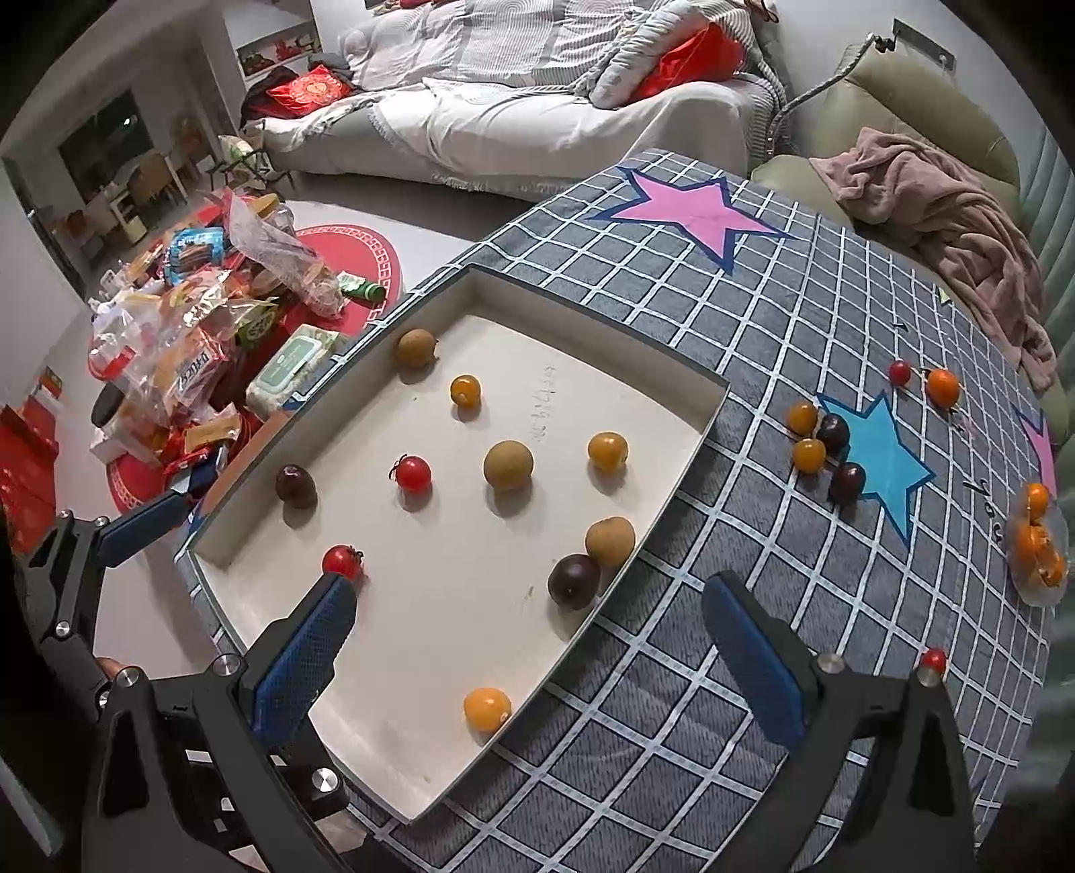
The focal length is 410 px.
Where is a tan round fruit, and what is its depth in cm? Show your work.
Pixel: (509, 462)
Opposite edges: (483, 465), (533, 465)
Apparent size = 533 − 483 = 50 px
True size ≈ 2.6 cm
Depth = focal length × true size / apparent size = 410 × 2.6 / 50 = 21.3 cm
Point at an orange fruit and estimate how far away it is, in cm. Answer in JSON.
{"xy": [487, 707], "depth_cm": 16.3}
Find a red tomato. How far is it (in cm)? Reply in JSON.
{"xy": [341, 559], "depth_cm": 19.8}
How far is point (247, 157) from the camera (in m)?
1.381
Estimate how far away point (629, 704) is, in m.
0.175
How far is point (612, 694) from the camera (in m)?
0.178
